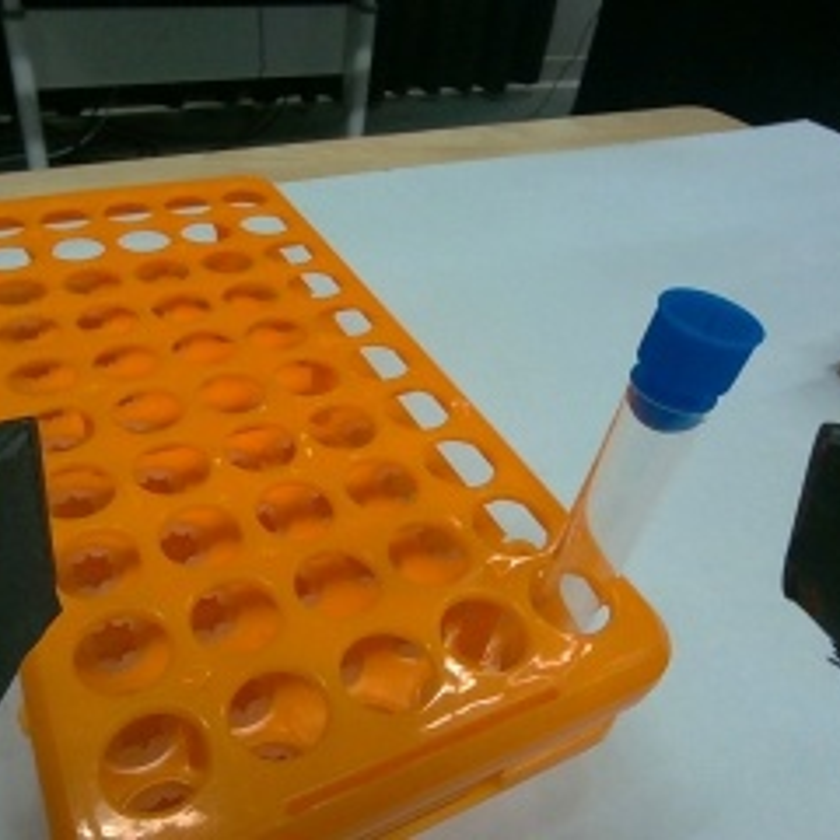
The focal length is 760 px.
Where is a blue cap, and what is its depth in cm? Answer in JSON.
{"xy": [705, 334], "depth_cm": 11.5}
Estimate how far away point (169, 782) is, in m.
0.13
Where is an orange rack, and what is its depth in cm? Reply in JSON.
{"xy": [306, 673], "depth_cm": 14.5}
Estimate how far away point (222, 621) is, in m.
0.16
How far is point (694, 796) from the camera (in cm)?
18.4
